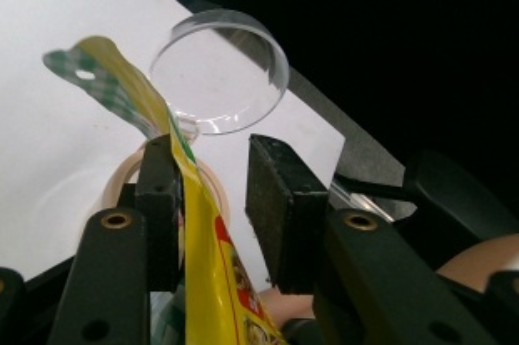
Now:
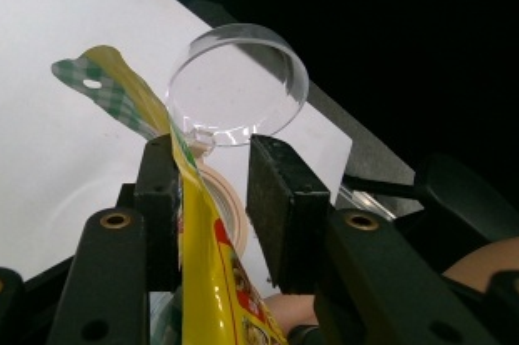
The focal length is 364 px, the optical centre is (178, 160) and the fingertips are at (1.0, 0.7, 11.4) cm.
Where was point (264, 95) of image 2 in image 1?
[247, 84]
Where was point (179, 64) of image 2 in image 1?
[159, 49]
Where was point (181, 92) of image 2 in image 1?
[163, 79]
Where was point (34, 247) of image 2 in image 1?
[21, 235]
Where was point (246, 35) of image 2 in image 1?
[224, 20]
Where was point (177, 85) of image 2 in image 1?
[159, 72]
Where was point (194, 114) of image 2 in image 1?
[177, 101]
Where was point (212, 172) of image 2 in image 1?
[200, 164]
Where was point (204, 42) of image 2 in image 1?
[184, 27]
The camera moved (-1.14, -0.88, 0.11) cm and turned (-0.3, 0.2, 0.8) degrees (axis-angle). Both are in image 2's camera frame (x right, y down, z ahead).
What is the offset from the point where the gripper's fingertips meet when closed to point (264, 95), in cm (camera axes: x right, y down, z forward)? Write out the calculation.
In image 1: (247, 84)
Lens distortion: small
Without the rotation = (247, 84) rotated by (0.3, -0.2, -0.8) degrees = (245, 81)
Disparity in x = 245 - 264 = -19 px
Pixels from centre = 245 - 178 = 67 px
Depth = (focal length × move right - pixels from centre × move ahead) / disparity = (364 × (-1.14) - 67 × 0.11) / (-19) = (-414.96 - 7.37) / (-19) = -422.33 / (-19) = 22.2 cm
Right of the camera = (x - centre x) × depth / focal length = (264 - 178) × 22.2 / 364 = 5.2 cm
Down from the camera = (y - centre y) × depth / focal length = (95 - 160) × 22.2 / 364 = -4.0 cm
From the fingertips = (right, down, depth) - fingertips = (5.2, -4.0, 22.2) - (1.0, 0.7, 11.4) = (4.2, -4.7, 10.8) cm
Between the fingers? no
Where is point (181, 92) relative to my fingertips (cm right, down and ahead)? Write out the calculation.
In image 1: (163, 79)
Lens distortion: small
Without the rotation = (163, 79) rotated by (0.3, -0.2, -0.8) degrees = (161, 77)
Disparity in x = 161 - 181 = -20 px
Pixels from centre = 161 - 178 = -17 px
Depth = (focal length × move right - pixels from centre × move ahead) / disparity = (364 × (-1.14) - (-17) × 0.11) / (-20) = (-414.96 - (-1.87)) / (-20) = -413.09 / (-20) = 20.7 cm
Right of the camera = (x - centre x) × depth / focal length = (181 - 178) × 20.7 / 364 = 0.2 cm
Down from the camera = (y - centre y) × depth / focal length = (92 - 160) × 20.7 / 364 = -3.9 cm
From the fingertips = (right, down, depth) - fingertips = (0.2, -3.9, 20.7) - (1.0, 0.7, 11.4) = (-0.8, -4.6, 9.3) cm
Between the fingers? no
